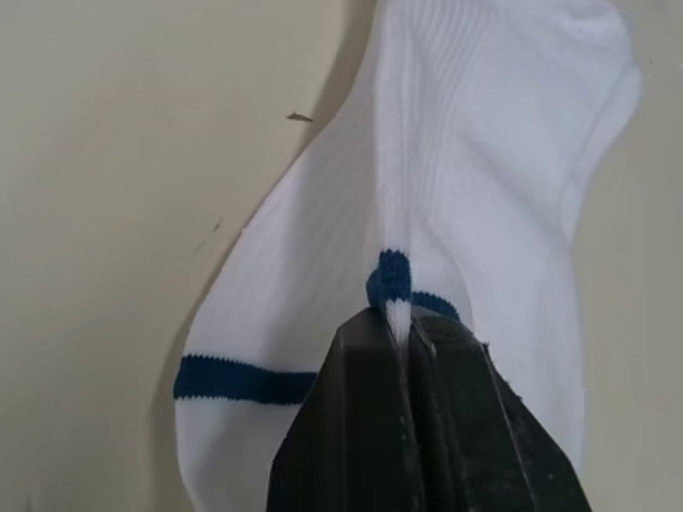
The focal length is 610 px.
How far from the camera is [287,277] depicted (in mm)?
131

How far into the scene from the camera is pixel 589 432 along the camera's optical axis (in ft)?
0.49

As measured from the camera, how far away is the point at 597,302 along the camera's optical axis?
0.17 metres

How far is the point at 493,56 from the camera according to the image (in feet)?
0.64

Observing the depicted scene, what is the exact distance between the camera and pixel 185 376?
11.4cm

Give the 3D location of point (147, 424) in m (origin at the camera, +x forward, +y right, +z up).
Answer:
(0.118, -0.038, -0.033)

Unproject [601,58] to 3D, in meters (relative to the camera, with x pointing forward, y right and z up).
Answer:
(0.223, 0.094, 0.072)

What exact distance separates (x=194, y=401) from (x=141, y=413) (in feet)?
0.05

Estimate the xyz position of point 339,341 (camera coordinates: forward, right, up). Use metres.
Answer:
(0.079, 0.000, -0.011)

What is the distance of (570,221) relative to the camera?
0.588 ft

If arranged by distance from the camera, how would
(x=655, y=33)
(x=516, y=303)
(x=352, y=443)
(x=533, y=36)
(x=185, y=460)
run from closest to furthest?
1. (x=352, y=443)
2. (x=185, y=460)
3. (x=516, y=303)
4. (x=533, y=36)
5. (x=655, y=33)

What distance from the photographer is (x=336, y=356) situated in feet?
0.25

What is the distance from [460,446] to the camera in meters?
0.06

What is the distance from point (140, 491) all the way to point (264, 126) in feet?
0.33

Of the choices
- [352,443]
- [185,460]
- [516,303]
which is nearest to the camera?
[352,443]

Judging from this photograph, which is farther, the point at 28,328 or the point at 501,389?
the point at 28,328

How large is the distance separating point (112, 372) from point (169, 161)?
0.191 ft

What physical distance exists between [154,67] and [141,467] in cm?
11.1

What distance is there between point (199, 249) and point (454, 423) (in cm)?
9.2

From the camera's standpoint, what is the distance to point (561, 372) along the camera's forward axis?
0.482ft

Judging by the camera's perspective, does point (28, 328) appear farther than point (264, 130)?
No

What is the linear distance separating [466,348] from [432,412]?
12 millimetres

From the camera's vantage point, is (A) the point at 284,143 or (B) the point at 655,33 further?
(B) the point at 655,33
